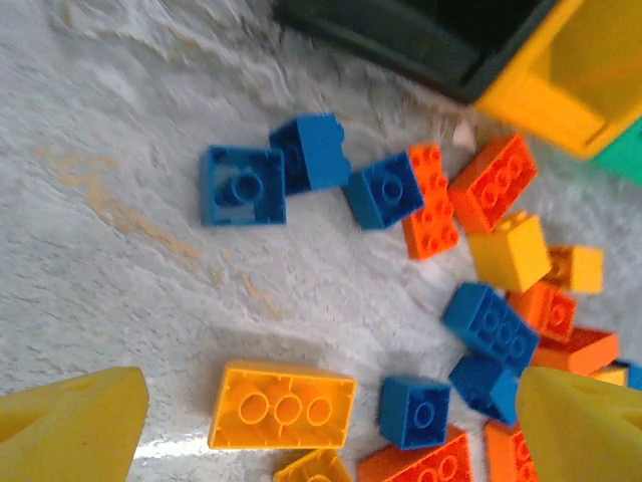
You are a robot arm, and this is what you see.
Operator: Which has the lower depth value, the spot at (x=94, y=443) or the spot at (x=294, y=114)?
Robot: The spot at (x=94, y=443).
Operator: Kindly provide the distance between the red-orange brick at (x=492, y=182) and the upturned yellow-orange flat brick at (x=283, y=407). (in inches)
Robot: 6.9in.
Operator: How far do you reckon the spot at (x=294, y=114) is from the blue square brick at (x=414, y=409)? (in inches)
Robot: 6.4in.
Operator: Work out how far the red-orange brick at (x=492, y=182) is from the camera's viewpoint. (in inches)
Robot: 9.4in.
